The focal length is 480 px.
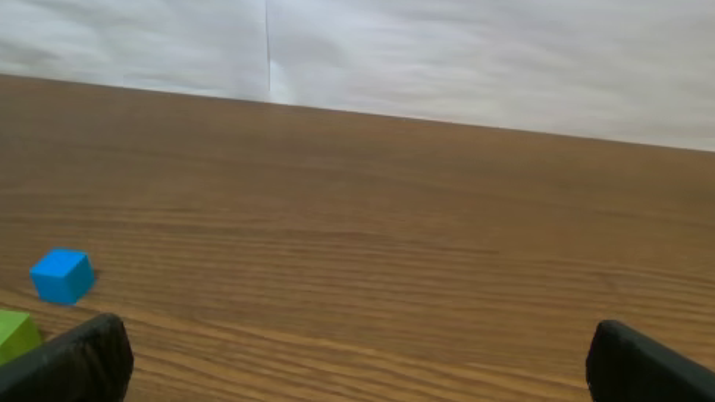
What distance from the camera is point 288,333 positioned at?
0.322m

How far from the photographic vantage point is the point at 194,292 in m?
0.350

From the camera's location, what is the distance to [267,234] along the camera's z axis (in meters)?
0.414

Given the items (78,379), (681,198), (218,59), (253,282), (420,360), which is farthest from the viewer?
(218,59)

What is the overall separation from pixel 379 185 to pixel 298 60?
0.757ft

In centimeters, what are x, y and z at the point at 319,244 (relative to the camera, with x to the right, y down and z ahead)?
(-3.2, 3.6, 40.5)

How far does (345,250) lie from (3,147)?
408mm

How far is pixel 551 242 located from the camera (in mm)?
424

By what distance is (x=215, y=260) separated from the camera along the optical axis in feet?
1.249

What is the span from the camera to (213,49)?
632 mm

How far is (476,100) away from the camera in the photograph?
0.606 m

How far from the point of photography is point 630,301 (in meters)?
0.365

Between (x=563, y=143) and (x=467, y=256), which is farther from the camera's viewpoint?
(x=563, y=143)

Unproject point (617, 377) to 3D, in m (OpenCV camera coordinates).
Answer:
(0.047, 0.032, 0.087)

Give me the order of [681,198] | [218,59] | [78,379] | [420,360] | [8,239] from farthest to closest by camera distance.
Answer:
[218,59]
[681,198]
[8,239]
[420,360]
[78,379]

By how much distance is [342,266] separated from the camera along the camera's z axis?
38.3 cm

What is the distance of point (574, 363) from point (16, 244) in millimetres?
430

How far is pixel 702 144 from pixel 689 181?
9.8cm

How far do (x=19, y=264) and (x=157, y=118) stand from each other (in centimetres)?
28.4

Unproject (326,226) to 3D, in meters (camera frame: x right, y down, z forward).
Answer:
(-0.027, 0.023, 0.426)

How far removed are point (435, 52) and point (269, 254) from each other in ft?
1.106

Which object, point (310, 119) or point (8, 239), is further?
point (310, 119)

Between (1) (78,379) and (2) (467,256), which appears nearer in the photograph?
(1) (78,379)
